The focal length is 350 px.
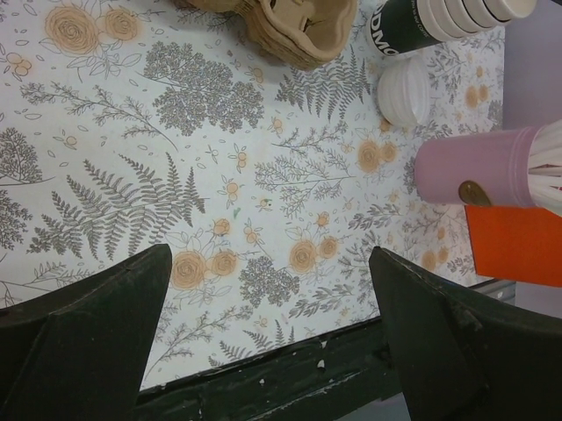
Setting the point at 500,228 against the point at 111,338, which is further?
the point at 500,228

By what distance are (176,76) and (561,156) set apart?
47.8 centimetres

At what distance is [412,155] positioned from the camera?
0.529 m

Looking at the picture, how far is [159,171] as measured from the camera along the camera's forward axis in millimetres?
333

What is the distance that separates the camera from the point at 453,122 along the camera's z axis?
0.579 meters

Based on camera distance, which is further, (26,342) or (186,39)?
(186,39)

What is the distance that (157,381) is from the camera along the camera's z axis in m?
0.344

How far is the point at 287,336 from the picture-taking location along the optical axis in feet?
1.393

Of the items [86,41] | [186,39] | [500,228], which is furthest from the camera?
[500,228]

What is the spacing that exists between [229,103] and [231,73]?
33 millimetres

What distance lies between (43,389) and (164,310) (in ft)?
0.949

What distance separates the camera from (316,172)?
1.422ft

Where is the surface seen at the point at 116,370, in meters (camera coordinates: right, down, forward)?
(-0.046, 0.045, 0.099)

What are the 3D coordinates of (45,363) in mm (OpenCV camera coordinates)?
(-46, 30, 68)

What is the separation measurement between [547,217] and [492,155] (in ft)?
0.580

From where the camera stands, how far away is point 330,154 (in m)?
0.444

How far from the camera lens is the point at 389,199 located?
0.507m

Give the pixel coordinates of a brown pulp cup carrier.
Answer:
(299, 26)
